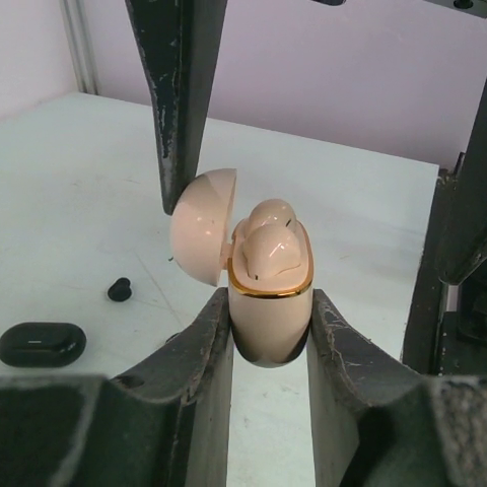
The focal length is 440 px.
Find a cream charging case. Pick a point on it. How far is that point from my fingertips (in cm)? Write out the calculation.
Where the fingertips would meet: at (274, 296), depth ≈ 14.9 cm
Cream charging case: at (268, 296), depth ≈ 10.5 cm
Ahead = object depth − fingertip depth = 10.5 − 14.9 = -4.4 cm
Right of the fingertips ≈ -0.1 cm
Down from the fingertips ≈ -0.5 cm
Distance = √(ahead² + right² + down²) = √((-4.4)² + (-0.1)² + (-0.5)²) = 4.4 cm
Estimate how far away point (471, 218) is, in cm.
13.2
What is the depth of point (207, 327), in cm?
10.5
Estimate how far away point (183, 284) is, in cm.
43.9
